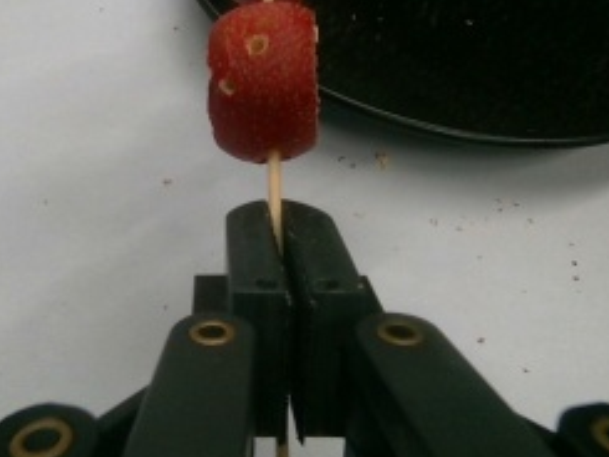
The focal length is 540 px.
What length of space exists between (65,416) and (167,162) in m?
0.121

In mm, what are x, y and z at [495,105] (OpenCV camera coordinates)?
(61, -40, 186)

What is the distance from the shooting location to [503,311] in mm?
161

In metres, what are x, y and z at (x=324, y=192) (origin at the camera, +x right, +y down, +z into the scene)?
(0.006, -0.011, 0.173)

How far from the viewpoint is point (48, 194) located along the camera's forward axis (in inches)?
6.07

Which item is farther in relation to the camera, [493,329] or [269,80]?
[493,329]

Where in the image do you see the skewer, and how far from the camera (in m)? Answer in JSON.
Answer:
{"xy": [277, 182], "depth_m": 0.105}

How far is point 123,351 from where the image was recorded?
133mm

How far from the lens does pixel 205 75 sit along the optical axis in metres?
0.194

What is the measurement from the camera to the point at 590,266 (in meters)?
0.175

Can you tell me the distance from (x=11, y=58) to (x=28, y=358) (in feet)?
0.386

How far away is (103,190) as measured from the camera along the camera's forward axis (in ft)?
0.521

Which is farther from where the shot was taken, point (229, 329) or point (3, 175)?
point (3, 175)

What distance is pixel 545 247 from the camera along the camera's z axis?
17.6 cm

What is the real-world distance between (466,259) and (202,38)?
12.6cm

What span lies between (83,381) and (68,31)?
0.455 ft

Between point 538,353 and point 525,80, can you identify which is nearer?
point 538,353

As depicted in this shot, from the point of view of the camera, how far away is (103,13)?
0.204 metres
